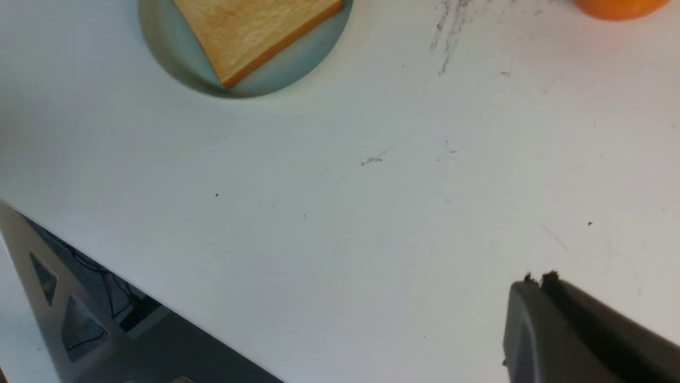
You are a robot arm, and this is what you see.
Is it point (624, 256) or point (163, 253) that's closer to the camera?
A: point (624, 256)
B: point (163, 253)
Answer: A
Is it point (186, 254) or point (649, 273) that's closer to the camera?
A: point (186, 254)
B: point (649, 273)
Answer: B
Is it point (27, 159) or point (656, 165) that's closer to the camera?
A: point (27, 159)
B: point (656, 165)
Answer: B
Can you tell how far point (374, 155) is from the camera?
A: 0.939 m
B: 0.600 m
C: 0.384 m
Answer: C
